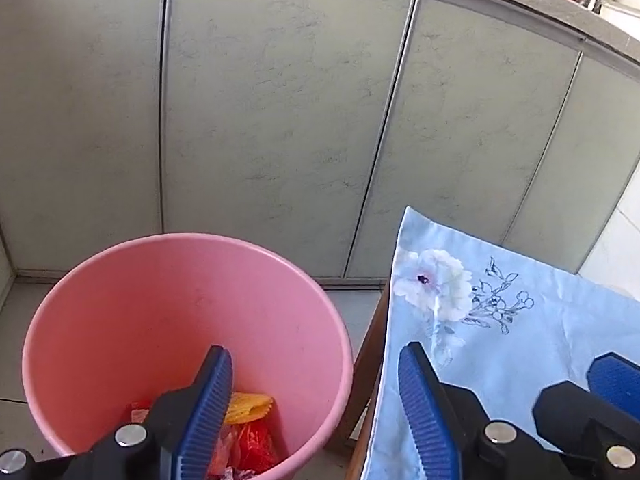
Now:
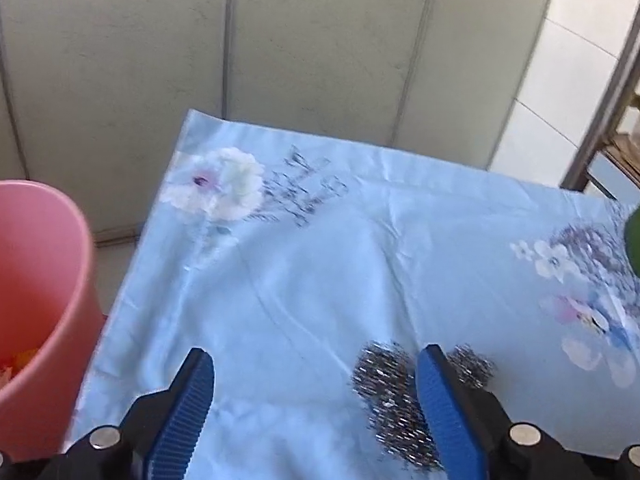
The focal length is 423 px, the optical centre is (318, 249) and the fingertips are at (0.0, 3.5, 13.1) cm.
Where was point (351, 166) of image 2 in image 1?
[535, 283]
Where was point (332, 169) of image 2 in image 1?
[522, 283]
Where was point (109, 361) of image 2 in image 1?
[383, 443]
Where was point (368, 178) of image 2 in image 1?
[547, 295]
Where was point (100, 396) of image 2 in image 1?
[382, 473]
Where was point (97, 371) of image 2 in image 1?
[376, 451]
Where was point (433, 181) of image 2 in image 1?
[591, 303]
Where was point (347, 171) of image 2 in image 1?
[532, 287]
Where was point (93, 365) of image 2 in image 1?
[371, 446]
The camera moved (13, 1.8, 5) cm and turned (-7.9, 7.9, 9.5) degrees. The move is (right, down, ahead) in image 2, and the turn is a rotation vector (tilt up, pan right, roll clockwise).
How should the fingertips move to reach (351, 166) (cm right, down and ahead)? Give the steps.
In image 1: (535, 283)
Lens distortion: too large to triangulate
Depth: about 34.9 cm
Right of the camera: about 2.8 cm
Down from the camera: about -7.0 cm
Offset = (right, down, depth) - fingertips = (2.8, -7.0, 34.9) - (0.0, 3.5, 13.1) = (2.8, -10.5, 21.8) cm
Between the fingers? no
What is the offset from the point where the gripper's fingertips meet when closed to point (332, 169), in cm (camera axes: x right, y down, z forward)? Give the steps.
In image 1: (522, 283)
Lens distortion: too large to triangulate
Depth: about 34.5 cm
Right of the camera = (x - centre x) * depth / focal length = (332 - 318) * 34.5 / 423 = 1.1 cm
Down from the camera = (y - centre y) * depth / focal length = (169 - 249) * 34.5 / 423 = -6.5 cm
Offset = (right, down, depth) - fingertips = (1.1, -6.5, 34.5) - (0.0, 3.5, 13.1) = (1.1, -10.0, 21.4) cm
Between the fingers? no
